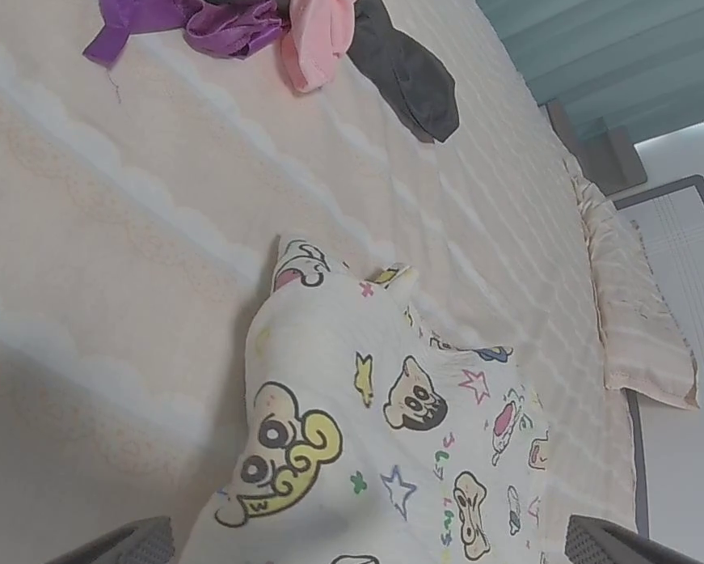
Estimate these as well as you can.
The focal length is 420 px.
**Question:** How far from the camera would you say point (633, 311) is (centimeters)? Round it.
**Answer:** 90 centimeters

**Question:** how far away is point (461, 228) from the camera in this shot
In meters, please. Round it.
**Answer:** 0.40 meters

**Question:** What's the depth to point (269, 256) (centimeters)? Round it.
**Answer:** 21 centimeters

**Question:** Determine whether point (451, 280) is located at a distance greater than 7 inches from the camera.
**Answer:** yep

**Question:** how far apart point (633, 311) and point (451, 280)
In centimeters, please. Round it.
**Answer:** 83 centimeters

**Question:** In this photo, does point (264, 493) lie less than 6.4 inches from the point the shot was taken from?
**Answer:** yep

